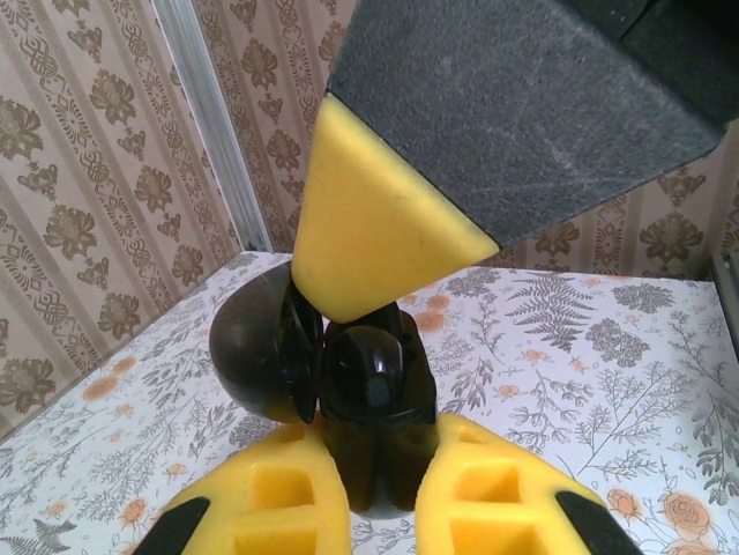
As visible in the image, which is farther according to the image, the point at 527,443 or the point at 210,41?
the point at 210,41

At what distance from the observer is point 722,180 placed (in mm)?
512

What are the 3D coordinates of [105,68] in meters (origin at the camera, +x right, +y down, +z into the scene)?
(-0.364, -0.285, 0.605)

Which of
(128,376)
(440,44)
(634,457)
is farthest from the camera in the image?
(128,376)

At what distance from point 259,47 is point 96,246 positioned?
1.215 ft

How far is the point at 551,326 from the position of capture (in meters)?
0.50

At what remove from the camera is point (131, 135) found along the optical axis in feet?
2.12

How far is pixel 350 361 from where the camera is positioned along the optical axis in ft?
0.24

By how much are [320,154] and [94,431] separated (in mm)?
545

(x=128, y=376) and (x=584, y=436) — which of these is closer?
(x=584, y=436)

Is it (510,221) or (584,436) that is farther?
(584,436)

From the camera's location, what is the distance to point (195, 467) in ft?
1.38

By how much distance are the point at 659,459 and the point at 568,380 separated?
10.0cm

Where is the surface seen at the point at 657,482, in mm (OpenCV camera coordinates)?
(213, 153, 334)

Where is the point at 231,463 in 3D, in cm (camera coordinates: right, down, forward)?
(-2.2, 2.9, 7.0)

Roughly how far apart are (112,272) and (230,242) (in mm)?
237

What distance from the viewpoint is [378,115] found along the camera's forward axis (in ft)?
0.20

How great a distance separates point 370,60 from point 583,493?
2.58 inches

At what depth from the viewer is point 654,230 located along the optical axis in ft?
1.88

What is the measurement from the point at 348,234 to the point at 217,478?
4.2 centimetres

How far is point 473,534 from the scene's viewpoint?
5.7 cm

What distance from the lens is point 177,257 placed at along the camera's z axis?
73.7 cm

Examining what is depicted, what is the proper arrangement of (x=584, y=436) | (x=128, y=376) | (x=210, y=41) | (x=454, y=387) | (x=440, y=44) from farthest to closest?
(x=210, y=41) → (x=128, y=376) → (x=454, y=387) → (x=584, y=436) → (x=440, y=44)
